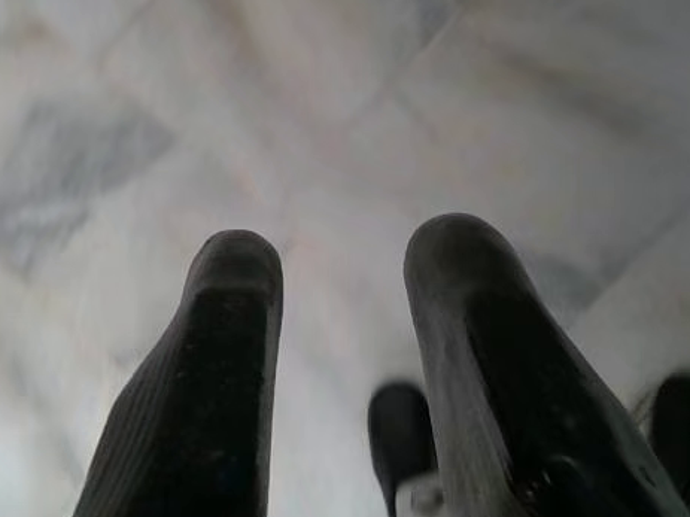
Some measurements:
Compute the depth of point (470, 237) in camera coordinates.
approximately 9.4 cm
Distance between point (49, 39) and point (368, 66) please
approximately 37.5 cm
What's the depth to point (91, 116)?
approximately 66.1 cm
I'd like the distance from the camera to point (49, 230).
approximately 65.9 cm
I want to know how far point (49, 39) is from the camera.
approximately 67.2 cm
